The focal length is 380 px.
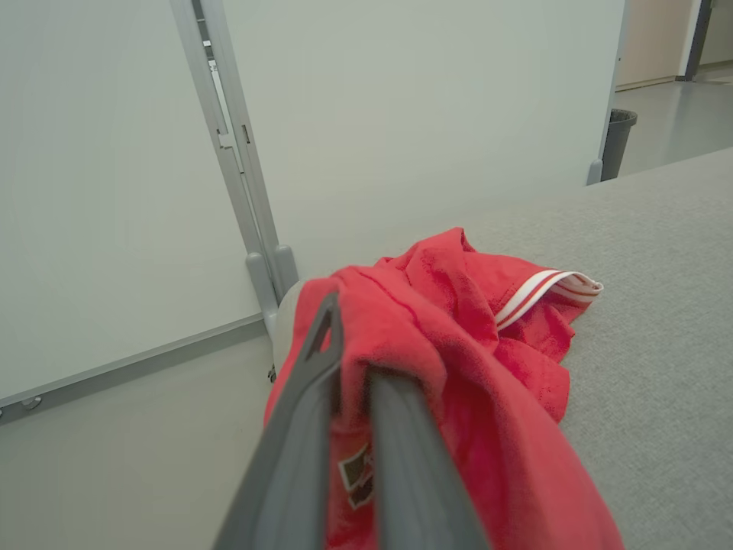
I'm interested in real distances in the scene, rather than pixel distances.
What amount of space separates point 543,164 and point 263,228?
2.517 ft

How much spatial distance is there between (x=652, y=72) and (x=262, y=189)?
145.42 inches

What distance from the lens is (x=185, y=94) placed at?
639 mm

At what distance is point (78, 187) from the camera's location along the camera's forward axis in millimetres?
625

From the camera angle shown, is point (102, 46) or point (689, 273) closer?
point (689, 273)

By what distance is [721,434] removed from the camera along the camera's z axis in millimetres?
238

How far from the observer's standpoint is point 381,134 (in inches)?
32.27

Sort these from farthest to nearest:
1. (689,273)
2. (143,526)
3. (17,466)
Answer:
1. (17,466)
2. (143,526)
3. (689,273)

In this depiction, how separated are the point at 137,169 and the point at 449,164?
682mm

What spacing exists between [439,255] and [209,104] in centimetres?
59.5

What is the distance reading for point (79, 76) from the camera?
22.07 inches

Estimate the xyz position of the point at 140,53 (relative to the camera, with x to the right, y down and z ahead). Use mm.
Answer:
(-378, -372, 586)

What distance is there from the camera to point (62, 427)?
738 mm

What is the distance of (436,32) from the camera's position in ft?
2.527

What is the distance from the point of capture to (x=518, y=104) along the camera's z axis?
3.045ft

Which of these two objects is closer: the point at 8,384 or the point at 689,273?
the point at 689,273

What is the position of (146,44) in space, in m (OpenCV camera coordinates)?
(-0.366, -0.386, 0.584)

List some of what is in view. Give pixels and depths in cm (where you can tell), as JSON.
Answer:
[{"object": "fabric", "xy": [459, 397]}, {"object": "white wall panel", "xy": [40, 191], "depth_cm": 60.0}, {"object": "dark bin", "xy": [615, 140], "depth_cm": 115.9}]
